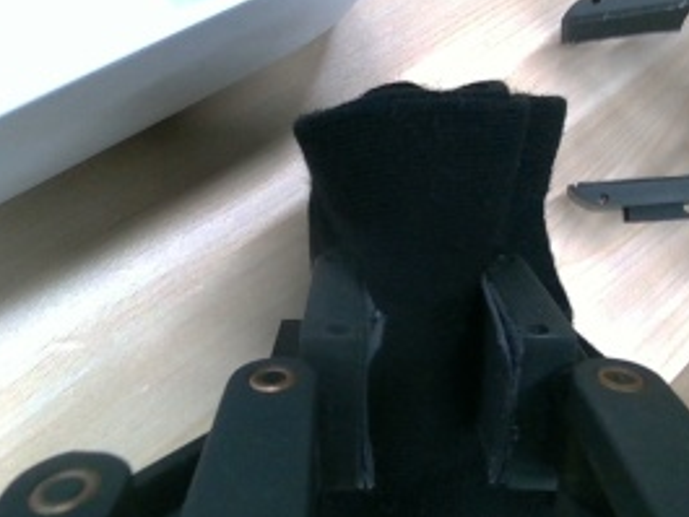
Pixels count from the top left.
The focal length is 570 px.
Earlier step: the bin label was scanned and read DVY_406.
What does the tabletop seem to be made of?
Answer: It seems to be made of light-coloured wood.
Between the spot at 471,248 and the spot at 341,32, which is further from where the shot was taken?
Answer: The spot at 341,32.
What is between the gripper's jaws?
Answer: a black knitted fabric item
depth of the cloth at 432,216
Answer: 8.5 cm.
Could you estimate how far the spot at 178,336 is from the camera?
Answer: 16.1 cm.
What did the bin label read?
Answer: The bin label read DVY_406.
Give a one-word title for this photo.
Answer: Gripping
